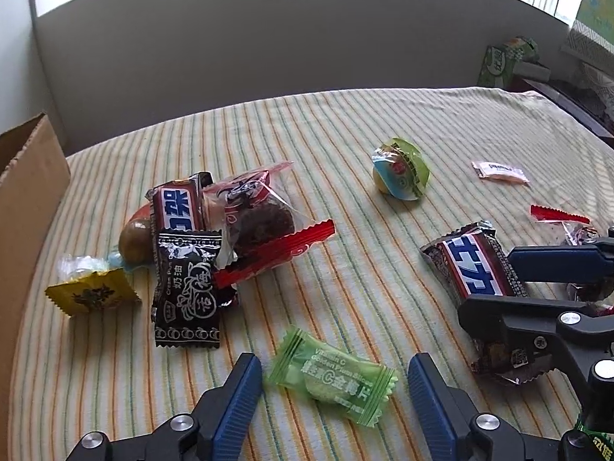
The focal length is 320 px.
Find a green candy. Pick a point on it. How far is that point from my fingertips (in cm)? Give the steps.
Where the fingertips would meet: pixel (335, 360), depth: about 13.1 cm
Green candy: pixel (311, 367), depth: about 11.6 cm
Ahead = object depth - fingertip depth = 11.6 - 13.1 = -1.5 cm
Right of the fingertips: about -0.9 cm
Down from the fingertips: about -0.1 cm
Straight-line distance = sqrt(ahead^2 + right^2 + down^2) = sqrt((-1.5)^2 + (-0.9)^2 + (-0.1)^2) = 1.8 cm
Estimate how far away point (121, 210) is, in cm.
17.0
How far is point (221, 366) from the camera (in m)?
0.120
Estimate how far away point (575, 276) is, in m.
0.129
